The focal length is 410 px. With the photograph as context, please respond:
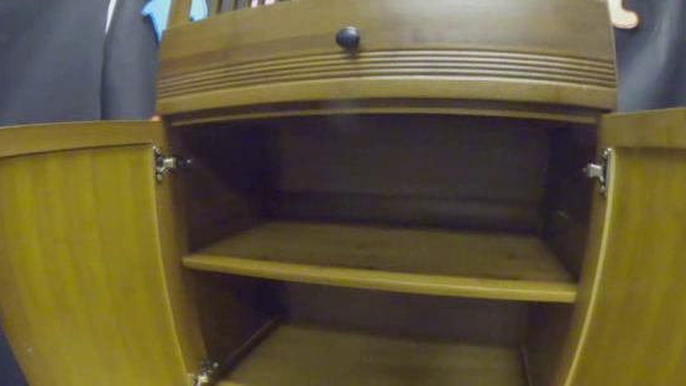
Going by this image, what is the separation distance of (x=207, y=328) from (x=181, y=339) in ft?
0.271

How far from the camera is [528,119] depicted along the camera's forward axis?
15.09 inches

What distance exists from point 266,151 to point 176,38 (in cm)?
39.3

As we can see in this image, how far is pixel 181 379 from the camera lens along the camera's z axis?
1.736 feet

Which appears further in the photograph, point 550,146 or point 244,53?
point 550,146

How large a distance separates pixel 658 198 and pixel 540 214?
51.9 centimetres

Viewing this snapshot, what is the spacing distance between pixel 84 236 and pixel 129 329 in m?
0.160

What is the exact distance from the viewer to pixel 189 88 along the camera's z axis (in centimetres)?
48.1

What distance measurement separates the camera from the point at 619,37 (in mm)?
772

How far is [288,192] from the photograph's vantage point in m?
0.867

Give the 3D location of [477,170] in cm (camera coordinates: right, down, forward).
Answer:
(27.3, -5.8, 77.3)

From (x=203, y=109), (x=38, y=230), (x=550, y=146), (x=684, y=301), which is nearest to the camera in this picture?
(x=684, y=301)

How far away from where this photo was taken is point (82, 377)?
35.8cm

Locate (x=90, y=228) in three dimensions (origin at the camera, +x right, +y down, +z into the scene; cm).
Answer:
(-30.0, 3.5, 39.9)

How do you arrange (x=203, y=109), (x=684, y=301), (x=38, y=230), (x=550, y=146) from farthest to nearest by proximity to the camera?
(x=550, y=146) > (x=203, y=109) > (x=38, y=230) > (x=684, y=301)

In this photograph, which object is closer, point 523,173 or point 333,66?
point 333,66

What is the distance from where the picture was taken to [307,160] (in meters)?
0.855

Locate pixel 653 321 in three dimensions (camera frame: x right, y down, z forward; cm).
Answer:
(24.5, 10.5, 22.5)

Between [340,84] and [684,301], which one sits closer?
[684,301]

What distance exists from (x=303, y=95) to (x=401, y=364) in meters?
0.623

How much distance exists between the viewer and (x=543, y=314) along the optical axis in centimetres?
58.6

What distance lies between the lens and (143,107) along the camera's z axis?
101.3cm

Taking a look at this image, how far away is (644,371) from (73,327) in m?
0.587
